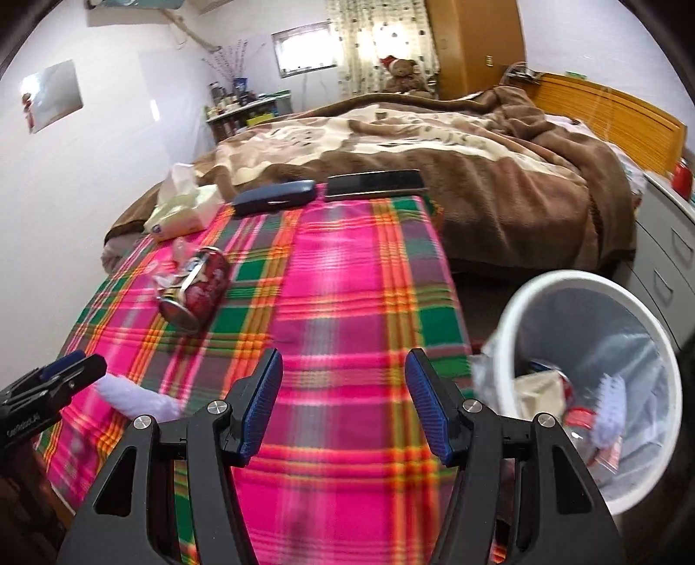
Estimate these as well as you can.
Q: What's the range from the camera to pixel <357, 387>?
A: About 17.6 centimeters from the camera.
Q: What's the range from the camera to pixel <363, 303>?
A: About 23.1 centimeters from the camera.
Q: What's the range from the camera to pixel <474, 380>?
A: About 16.4 centimeters from the camera.
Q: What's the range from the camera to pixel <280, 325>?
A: About 22.7 centimeters from the camera.
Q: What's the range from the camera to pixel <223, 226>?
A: About 39.7 centimeters from the camera.
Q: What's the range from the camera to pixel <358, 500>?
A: About 12.0 centimeters from the camera.
